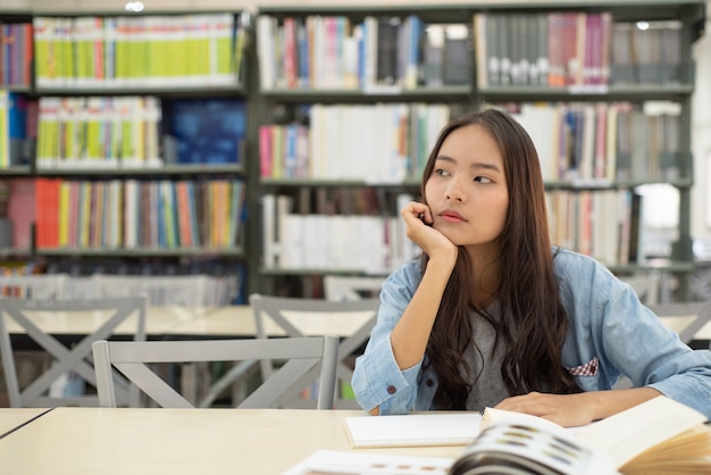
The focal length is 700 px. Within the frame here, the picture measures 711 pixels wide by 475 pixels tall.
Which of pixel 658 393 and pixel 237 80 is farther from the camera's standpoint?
pixel 237 80

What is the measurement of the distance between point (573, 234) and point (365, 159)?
1003mm

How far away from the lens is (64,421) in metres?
1.06

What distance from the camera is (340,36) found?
323 cm

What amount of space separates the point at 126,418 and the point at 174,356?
14cm

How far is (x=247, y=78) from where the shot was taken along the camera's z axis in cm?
351

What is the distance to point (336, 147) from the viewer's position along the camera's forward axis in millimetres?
3250

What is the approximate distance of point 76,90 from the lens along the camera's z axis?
3.44 m

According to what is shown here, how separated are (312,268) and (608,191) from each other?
1398 mm

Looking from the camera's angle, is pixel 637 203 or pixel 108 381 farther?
pixel 637 203

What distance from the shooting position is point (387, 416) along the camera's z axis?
3.54ft

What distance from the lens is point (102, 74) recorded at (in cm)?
342

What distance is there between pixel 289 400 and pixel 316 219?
58.9 inches

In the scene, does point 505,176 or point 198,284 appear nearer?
point 505,176

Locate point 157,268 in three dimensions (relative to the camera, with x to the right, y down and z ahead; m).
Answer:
(-1.00, 0.16, 3.53)

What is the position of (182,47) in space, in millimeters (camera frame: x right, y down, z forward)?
(-828, -910, 3354)

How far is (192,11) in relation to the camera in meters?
3.40

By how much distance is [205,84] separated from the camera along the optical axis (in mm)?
3340

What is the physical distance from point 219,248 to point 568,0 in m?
1.98

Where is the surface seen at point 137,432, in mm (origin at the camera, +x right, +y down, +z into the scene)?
(-311, 279, 1004)

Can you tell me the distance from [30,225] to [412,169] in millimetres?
1931
